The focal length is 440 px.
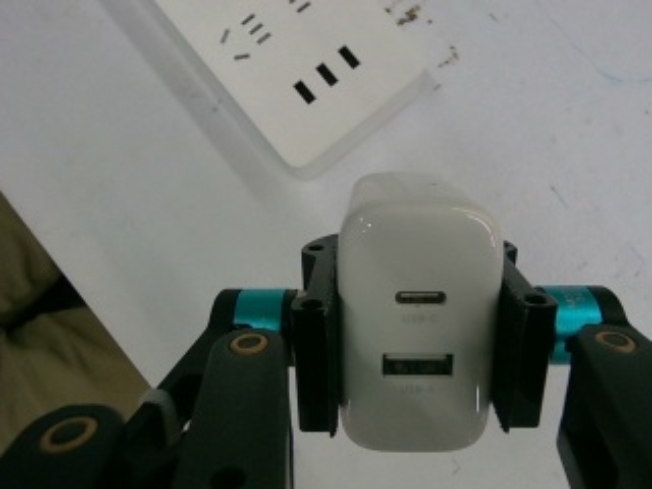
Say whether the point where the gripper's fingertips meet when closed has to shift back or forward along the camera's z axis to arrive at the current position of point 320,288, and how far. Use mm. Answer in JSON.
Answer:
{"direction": "back", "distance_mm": 27}

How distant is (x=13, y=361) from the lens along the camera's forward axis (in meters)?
0.377

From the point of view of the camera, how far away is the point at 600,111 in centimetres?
23.3

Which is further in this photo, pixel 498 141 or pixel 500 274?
pixel 498 141

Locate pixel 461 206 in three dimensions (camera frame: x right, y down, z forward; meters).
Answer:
(0.025, -0.007, 0.079)

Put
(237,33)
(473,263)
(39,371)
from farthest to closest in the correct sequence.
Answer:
(39,371) > (237,33) > (473,263)

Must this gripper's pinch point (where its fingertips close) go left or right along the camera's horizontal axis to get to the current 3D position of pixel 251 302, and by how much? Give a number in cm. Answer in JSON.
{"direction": "left", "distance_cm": 3.1}

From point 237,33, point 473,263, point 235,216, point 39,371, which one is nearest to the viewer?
point 473,263

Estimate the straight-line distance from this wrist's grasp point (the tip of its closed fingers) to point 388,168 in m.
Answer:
0.139

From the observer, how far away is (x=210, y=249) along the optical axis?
0.246 meters

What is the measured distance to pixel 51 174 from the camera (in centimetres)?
25.5

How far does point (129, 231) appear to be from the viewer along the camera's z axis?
0.250m

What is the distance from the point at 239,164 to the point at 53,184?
103mm

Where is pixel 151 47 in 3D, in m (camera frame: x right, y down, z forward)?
(-0.097, -0.110, 0.254)

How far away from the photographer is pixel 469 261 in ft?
0.264

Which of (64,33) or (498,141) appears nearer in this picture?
(498,141)

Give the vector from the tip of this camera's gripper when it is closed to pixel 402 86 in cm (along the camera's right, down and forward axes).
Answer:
(2.0, -8.3, 10.2)

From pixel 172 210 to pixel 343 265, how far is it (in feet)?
0.615

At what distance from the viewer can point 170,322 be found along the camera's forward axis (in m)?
0.245

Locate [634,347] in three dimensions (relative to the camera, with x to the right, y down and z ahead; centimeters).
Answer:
(4.8, 1.6, 6.5)

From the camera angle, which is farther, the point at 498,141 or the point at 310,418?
the point at 498,141

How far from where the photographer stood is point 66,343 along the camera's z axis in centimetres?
37.5

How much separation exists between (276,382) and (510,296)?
46 mm

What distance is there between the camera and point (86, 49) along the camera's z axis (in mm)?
257

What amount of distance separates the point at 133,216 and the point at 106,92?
0.236 ft

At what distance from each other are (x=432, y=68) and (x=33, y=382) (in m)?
0.379
